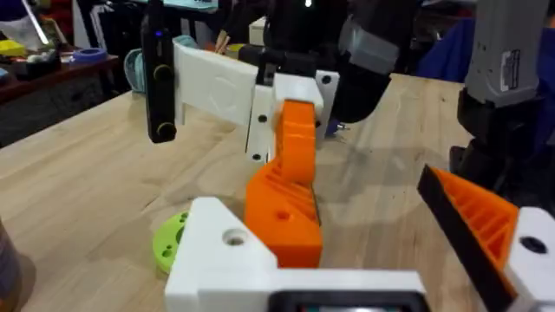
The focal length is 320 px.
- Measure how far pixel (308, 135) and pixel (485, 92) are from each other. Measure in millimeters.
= 307
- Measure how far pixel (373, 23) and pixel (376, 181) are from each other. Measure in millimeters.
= 250
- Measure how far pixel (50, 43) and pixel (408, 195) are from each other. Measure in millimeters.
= 1225
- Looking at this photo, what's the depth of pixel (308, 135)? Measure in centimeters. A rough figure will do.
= 16
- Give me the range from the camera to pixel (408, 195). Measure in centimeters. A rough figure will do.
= 44
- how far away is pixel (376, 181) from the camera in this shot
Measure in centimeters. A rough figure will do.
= 47
